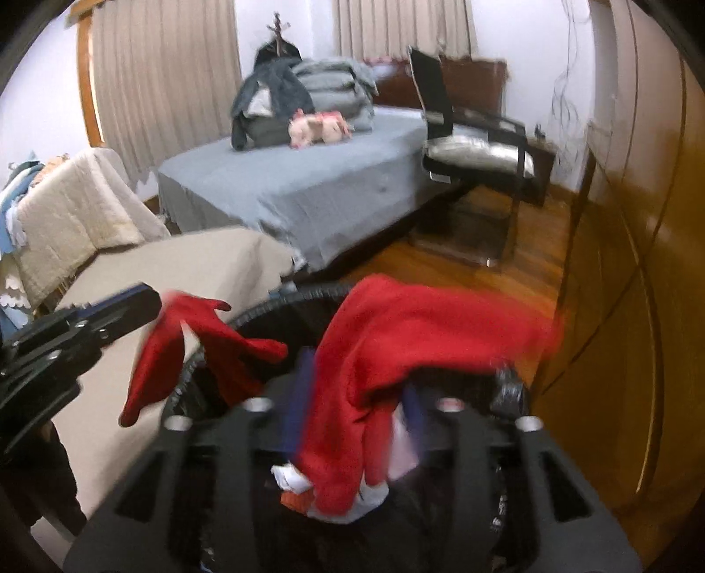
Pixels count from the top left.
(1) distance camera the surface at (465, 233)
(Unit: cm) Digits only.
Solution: 130.4
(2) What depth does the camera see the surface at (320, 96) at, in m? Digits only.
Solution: 1.154
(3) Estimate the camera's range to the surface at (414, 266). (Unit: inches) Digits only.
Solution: 45.5
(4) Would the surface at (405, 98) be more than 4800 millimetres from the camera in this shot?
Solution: No.
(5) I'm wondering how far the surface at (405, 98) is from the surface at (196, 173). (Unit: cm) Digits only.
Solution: 195.0
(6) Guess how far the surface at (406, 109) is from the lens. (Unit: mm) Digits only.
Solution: 2070
